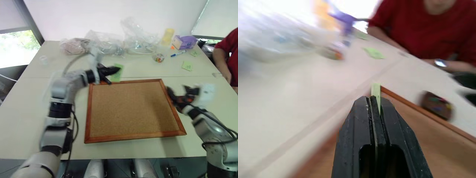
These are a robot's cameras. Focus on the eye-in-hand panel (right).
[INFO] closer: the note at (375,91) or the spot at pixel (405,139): the spot at pixel (405,139)
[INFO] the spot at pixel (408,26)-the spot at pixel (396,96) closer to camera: the spot at pixel (396,96)
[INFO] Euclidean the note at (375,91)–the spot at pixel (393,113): 0.023 m
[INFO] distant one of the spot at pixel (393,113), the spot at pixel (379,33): the spot at pixel (379,33)
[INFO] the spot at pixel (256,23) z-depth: 0.347 m
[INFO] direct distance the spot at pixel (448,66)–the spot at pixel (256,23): 0.882 m
